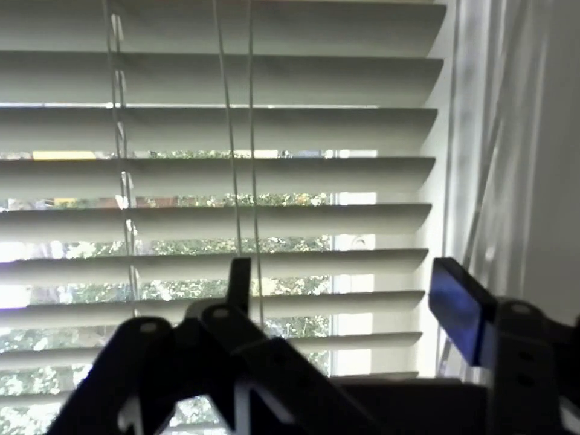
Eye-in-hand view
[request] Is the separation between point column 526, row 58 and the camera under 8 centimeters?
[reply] no
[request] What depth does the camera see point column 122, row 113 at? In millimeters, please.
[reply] The camera is 180 millimeters from point column 122, row 113.
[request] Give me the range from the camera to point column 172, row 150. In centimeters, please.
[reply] Point column 172, row 150 sits about 18.8 centimeters away.
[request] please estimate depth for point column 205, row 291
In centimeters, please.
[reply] Roughly 20.7 centimeters.
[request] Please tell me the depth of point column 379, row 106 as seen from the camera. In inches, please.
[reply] 7.9 inches or so.
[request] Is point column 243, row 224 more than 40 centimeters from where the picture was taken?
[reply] no
